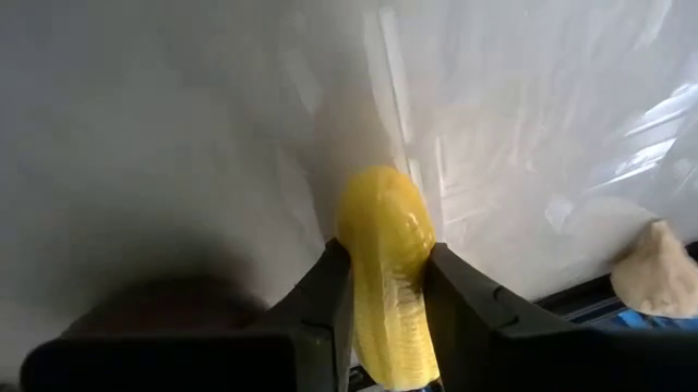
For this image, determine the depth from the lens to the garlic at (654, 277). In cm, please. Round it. About 22 cm.
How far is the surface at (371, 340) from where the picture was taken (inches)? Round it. 4 in.
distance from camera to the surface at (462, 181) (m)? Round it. About 0.12 m from the camera.
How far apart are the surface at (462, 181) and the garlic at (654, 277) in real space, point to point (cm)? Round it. About 18 cm apart.
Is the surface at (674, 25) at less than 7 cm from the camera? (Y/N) N
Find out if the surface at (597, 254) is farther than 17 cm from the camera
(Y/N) Y
